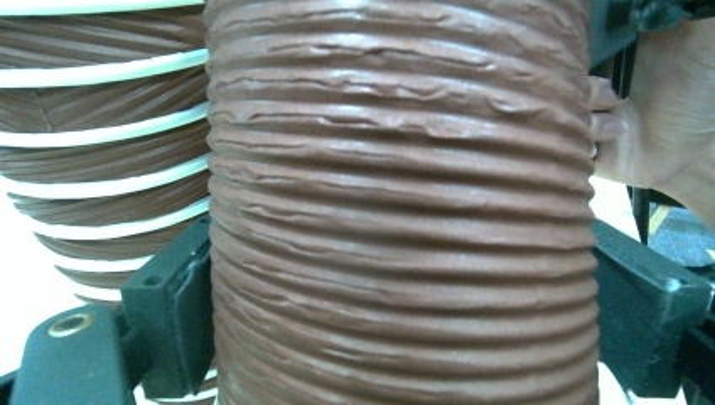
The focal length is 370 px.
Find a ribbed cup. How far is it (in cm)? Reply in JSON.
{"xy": [397, 210], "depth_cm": 5.2}
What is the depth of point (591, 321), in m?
0.060
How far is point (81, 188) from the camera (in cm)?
10.0
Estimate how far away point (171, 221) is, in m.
0.115
